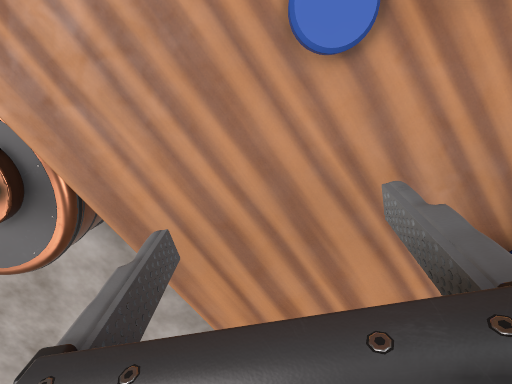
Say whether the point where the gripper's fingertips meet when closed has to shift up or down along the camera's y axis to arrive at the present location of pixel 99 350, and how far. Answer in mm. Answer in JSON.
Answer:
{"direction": "down", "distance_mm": 21}

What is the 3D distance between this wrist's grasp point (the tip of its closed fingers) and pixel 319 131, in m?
0.229

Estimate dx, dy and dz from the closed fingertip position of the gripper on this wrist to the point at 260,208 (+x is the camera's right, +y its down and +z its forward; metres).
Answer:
(-0.003, 0.006, 0.239)

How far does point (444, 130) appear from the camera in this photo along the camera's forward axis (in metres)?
0.344

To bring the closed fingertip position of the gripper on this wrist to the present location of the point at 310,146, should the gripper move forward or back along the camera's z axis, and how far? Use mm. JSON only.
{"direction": "forward", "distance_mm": 206}

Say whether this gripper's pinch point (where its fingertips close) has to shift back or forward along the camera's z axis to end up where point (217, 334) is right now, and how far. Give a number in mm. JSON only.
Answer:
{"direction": "back", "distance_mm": 88}

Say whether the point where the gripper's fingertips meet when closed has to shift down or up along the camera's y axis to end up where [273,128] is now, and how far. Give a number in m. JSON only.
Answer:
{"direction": "up", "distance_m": 0.094}

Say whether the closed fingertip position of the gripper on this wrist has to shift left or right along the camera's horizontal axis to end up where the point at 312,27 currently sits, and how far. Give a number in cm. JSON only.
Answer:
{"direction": "right", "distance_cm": 4.8}

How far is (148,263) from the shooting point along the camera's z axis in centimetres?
13.0

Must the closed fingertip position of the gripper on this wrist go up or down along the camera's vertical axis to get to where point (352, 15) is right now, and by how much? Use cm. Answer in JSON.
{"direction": "up", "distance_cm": 19.1}

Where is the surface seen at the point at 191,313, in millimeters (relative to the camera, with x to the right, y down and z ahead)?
(-333, 628, 1496)

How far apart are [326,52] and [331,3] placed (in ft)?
0.142

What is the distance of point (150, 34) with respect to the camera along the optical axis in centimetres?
32.1

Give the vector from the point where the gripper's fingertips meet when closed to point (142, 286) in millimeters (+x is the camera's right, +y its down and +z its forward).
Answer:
(-57, 23, -29)

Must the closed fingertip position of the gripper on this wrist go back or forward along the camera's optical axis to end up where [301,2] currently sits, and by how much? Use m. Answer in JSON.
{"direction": "forward", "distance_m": 0.132}

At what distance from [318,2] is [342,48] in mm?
49

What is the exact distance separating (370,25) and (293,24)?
3.02 inches

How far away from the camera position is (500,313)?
52mm

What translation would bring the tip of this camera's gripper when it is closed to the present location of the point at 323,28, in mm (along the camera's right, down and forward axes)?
(59, -181, 139)

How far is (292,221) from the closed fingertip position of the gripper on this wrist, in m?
0.249
